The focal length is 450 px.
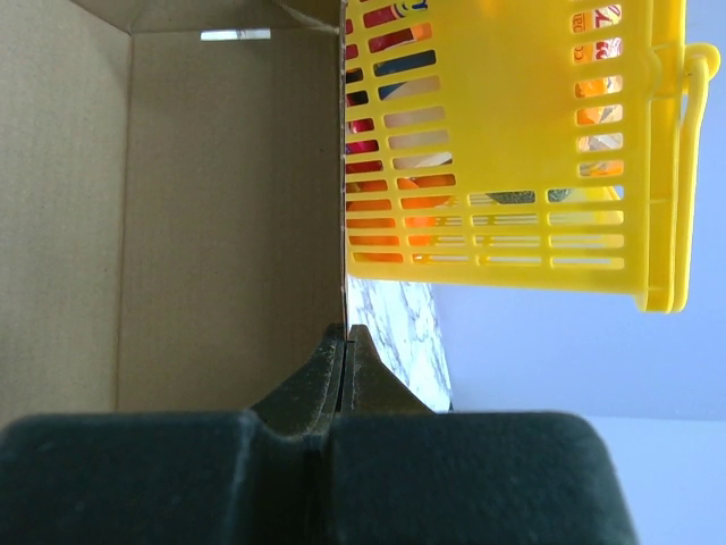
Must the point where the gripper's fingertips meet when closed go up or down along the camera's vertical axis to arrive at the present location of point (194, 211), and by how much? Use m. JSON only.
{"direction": "up", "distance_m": 0.046}

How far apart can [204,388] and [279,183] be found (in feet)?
0.293

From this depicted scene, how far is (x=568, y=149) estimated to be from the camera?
257 mm

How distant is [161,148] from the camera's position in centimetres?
19.2

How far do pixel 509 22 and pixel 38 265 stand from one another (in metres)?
0.250

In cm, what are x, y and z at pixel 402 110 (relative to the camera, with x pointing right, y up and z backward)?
(2.3, 10.5, -28.5)

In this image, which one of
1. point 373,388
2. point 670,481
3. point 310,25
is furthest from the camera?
point 670,481

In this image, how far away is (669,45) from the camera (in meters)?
0.211

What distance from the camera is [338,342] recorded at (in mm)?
125

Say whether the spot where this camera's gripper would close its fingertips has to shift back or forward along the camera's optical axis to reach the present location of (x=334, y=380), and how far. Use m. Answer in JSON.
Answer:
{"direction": "back", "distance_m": 0.054}

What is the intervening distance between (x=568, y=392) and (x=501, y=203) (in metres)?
0.522

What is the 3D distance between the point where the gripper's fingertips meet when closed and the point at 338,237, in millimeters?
47

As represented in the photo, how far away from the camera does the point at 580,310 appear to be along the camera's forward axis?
2.082ft

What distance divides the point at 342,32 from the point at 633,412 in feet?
2.356

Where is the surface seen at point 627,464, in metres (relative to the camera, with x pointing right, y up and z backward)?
(0.366, -0.266, -0.615)

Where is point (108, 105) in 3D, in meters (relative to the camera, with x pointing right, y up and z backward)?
(-0.108, 0.071, -0.185)

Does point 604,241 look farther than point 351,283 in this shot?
No

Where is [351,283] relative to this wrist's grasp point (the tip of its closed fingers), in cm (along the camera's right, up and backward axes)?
(-0.7, 1.2, -25.6)

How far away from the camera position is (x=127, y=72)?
0.635 ft

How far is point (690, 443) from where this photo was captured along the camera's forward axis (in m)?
0.620

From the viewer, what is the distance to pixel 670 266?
0.853 ft

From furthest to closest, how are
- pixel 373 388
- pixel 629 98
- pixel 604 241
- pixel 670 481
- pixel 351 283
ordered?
pixel 670 481 → pixel 351 283 → pixel 604 241 → pixel 629 98 → pixel 373 388

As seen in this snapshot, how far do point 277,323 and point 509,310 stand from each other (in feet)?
1.838

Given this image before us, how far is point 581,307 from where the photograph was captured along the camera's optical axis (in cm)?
63.1

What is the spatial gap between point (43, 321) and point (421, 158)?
0.230 m

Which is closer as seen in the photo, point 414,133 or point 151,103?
point 151,103

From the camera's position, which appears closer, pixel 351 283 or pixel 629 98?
pixel 629 98
